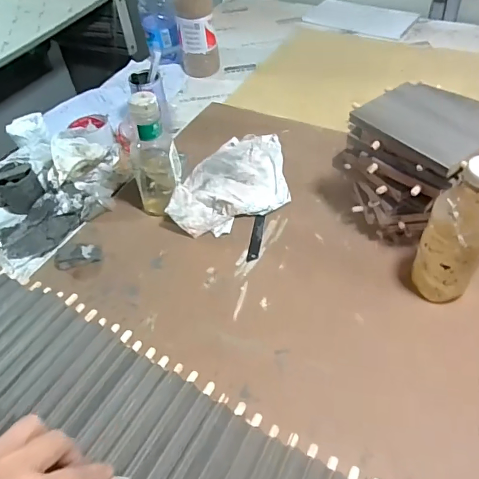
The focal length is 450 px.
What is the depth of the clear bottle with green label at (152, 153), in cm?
68.0
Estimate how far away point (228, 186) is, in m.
0.74
